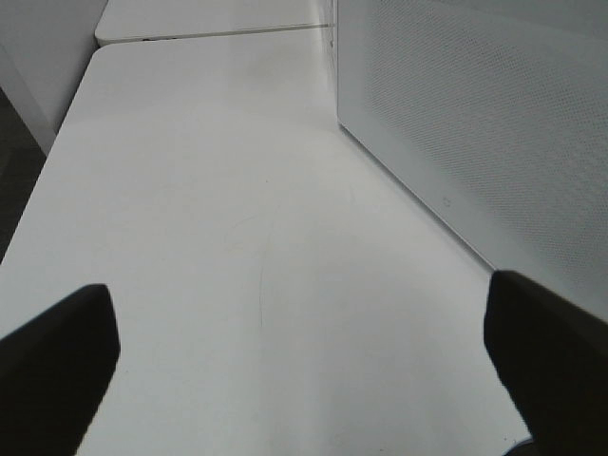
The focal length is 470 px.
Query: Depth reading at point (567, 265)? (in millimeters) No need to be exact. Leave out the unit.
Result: 329
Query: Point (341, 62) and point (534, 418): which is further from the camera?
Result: point (341, 62)
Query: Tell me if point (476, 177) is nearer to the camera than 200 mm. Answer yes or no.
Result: no
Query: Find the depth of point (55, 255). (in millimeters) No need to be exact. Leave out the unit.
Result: 452
